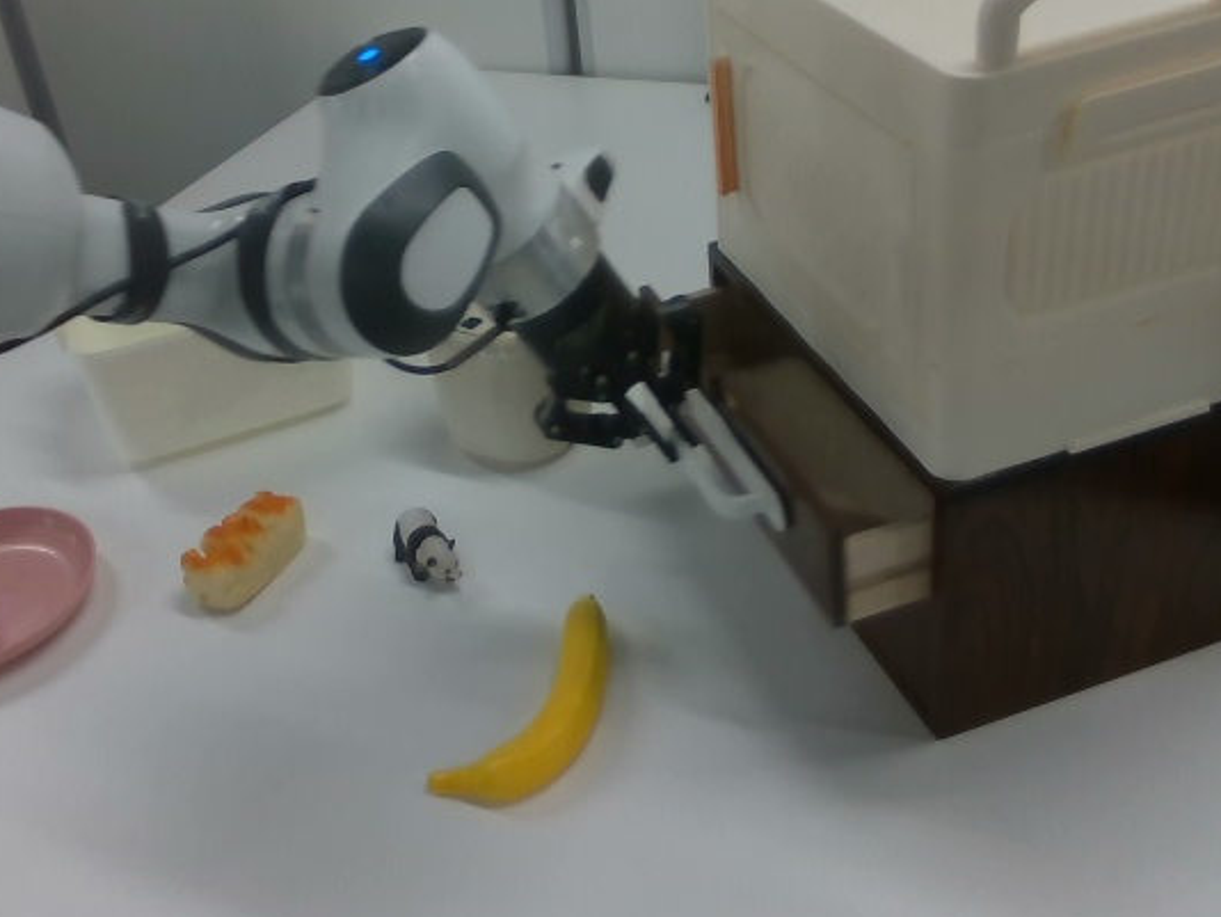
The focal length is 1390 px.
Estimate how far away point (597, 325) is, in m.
0.844
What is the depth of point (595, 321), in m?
0.842
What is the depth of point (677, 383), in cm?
92.3
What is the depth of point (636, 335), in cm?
88.8
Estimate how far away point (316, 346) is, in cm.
75.4
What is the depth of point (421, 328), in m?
0.726
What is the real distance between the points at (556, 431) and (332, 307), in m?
0.231
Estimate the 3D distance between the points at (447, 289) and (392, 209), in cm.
5.1
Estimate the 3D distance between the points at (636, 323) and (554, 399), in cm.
7.3
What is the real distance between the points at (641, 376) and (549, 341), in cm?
8.2
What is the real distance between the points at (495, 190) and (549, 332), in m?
0.108
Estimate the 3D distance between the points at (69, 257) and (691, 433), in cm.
47.6
